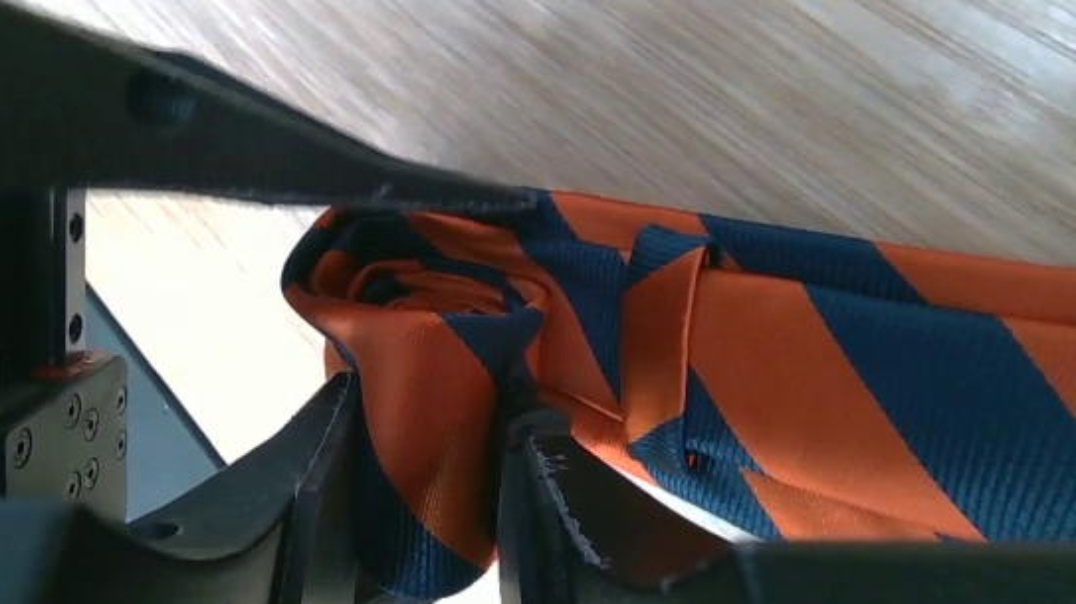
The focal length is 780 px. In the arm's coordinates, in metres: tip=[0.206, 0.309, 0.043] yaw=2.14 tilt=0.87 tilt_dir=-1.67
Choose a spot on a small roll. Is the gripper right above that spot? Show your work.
Small roll: at (442, 317)
Spot straight below the gripper: (525, 341)
Error right in the image ≈ 0.019 m, ignoring height (the point only appears left of the landing spot because of the viewpoint)
Error up in the image ≈ 0.026 m
Image right, in the arm's axes = (cos(yaw), sin(yaw)) = (cos(2.14), sin(2.14)) = (-0.539, 0.842)
Image up, in the arm's axes = (-sin(yaw), cos(yaw)) = (-0.842, -0.539)
Move = error right · image right + error up · image up = 0.019 · (-0.539, 0.842) + 0.026 · (-0.842, -0.539) = (-0.032, 0.002) m
New position = tip + move = (0.206, 0.309) + (-0.032, 0.002) = (0.174, 0.311) m
Distance to move = √((-0.032)² + 0.002²) = 0.032 m
Lined up (within 0.02 m)? 0.032 ≥ 0.02, so no
